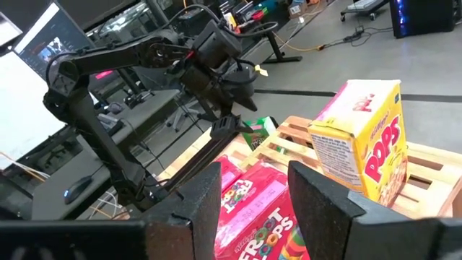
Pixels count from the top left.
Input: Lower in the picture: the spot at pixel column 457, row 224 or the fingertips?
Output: The spot at pixel column 457, row 224 is lower in the picture.
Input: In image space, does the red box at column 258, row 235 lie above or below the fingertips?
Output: The red box at column 258, row 235 appears below the fingertips in the camera image.
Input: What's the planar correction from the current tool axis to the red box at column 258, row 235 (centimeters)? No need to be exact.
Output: Shift 1 centimeter to the right and 7 centimeters down.
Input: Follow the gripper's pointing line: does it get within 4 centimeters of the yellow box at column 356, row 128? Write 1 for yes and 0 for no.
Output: 0
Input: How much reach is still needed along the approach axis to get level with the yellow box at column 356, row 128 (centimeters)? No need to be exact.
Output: That'd be 6 centimeters.
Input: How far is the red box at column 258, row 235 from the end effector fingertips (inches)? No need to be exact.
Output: About 3 inches.
